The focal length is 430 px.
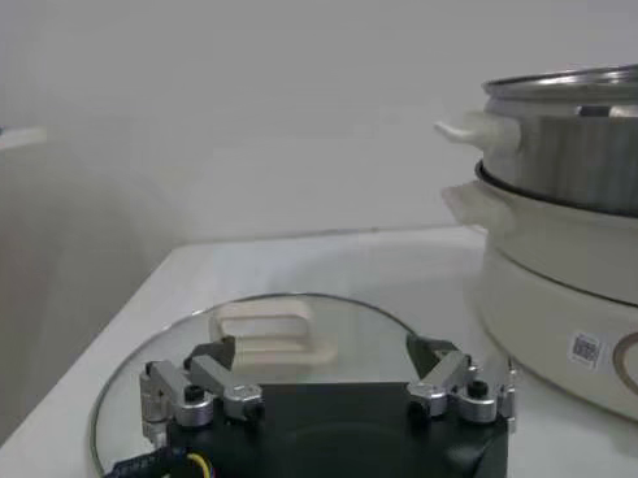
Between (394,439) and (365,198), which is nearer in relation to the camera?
(394,439)

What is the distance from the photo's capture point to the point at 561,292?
0.297 m

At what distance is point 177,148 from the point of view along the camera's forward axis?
2.098 ft

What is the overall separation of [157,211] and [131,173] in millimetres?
70

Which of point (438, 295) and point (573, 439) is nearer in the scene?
point (573, 439)

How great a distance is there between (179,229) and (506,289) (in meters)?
0.511

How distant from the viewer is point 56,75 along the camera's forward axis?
59.9 centimetres

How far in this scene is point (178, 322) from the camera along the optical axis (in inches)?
18.08

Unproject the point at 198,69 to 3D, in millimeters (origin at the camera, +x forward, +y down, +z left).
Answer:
(598, -240, 172)

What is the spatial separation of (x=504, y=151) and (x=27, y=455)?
41.4 cm

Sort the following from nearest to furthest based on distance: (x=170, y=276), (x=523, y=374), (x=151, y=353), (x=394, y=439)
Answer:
(x=394, y=439) < (x=523, y=374) < (x=151, y=353) < (x=170, y=276)

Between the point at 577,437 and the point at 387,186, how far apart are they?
43.5 centimetres

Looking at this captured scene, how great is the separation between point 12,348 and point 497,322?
845 mm

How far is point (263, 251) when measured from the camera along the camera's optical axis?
641 millimetres

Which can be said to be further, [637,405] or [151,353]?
[151,353]

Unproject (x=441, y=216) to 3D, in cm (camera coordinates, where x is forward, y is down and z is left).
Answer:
(68.1, -3.5, -19.1)

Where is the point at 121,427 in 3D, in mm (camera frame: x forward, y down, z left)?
(318, 145, 152)

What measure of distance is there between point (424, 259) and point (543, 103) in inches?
12.68

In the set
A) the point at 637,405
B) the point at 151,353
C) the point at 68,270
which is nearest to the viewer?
the point at 637,405

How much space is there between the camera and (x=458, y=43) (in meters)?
0.590

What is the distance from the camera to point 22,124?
24.50 inches

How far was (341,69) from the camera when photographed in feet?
1.970

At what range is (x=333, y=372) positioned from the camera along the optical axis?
36.7 centimetres
